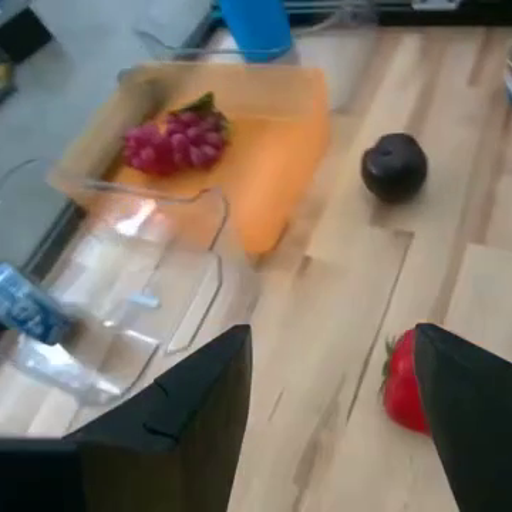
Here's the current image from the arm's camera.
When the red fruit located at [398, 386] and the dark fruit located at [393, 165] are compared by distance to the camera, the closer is the red fruit.
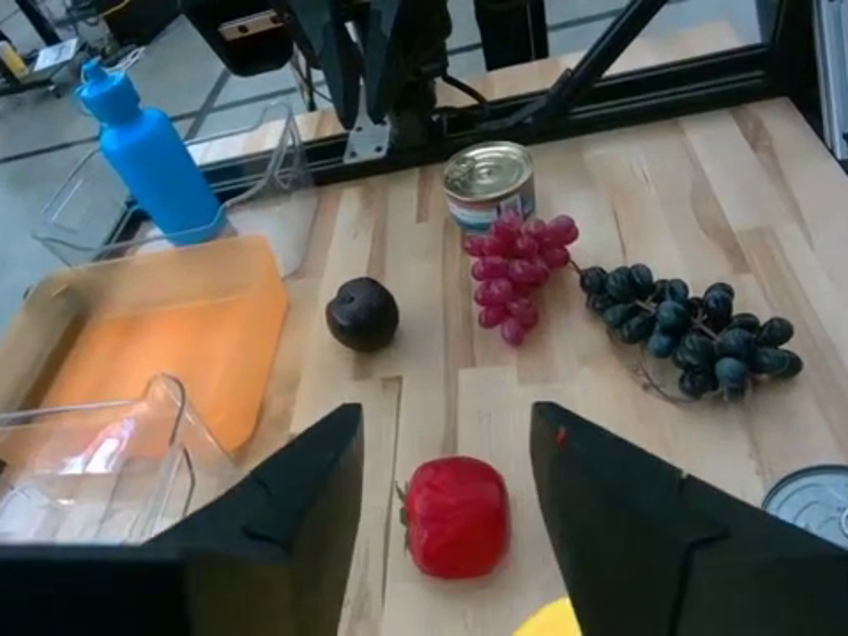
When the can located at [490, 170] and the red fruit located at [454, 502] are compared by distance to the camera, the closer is the red fruit.
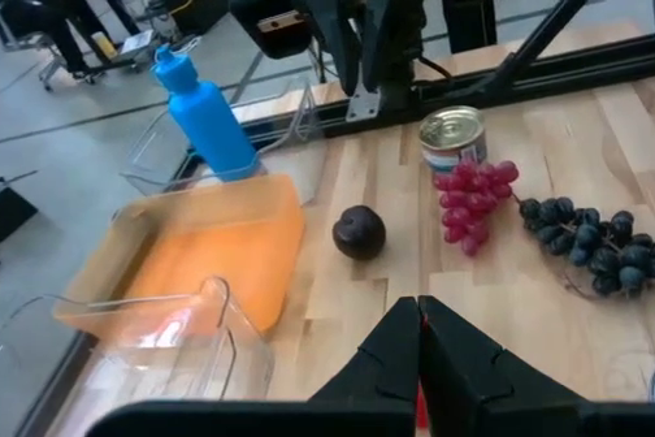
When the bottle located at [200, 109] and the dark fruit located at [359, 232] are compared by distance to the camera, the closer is the dark fruit.
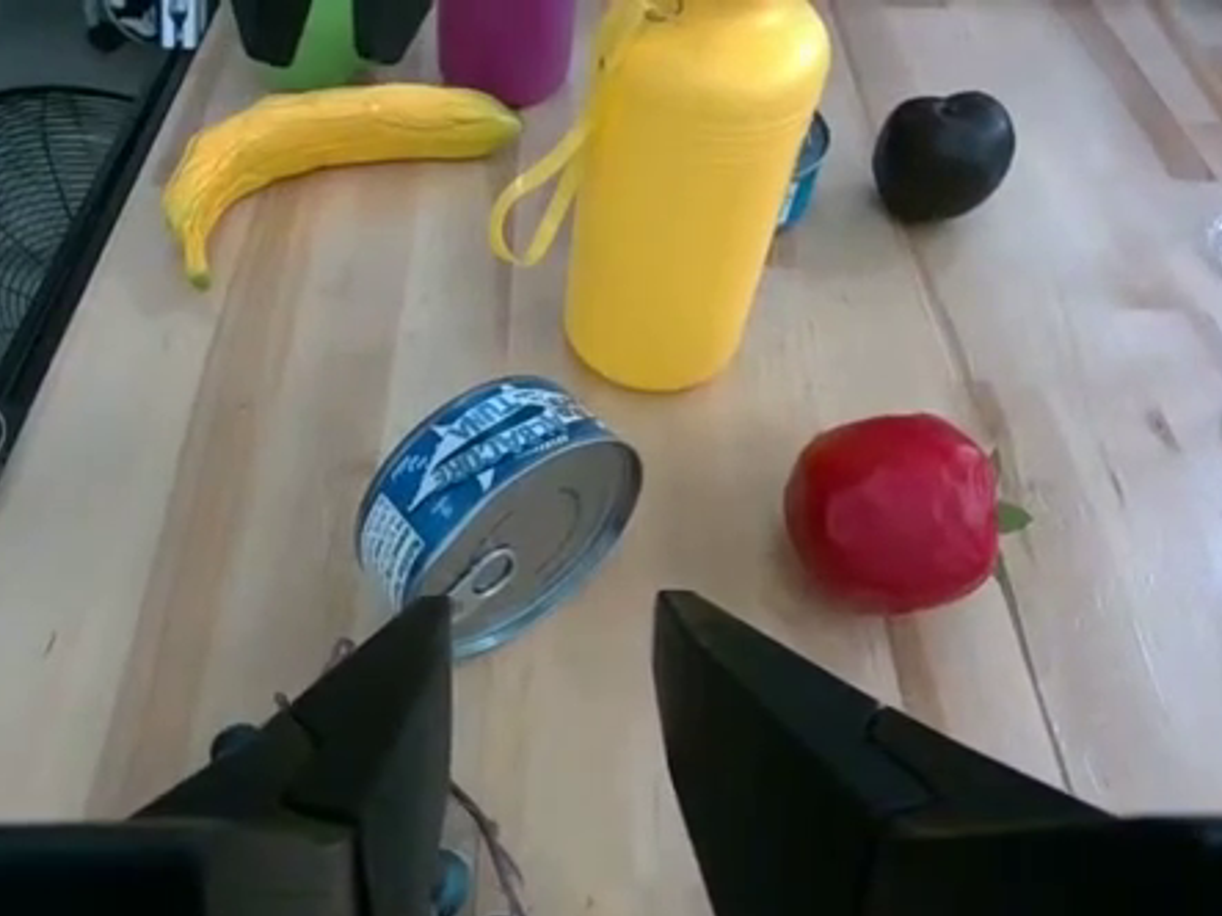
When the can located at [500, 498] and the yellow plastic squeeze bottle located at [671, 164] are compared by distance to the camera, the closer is the can.
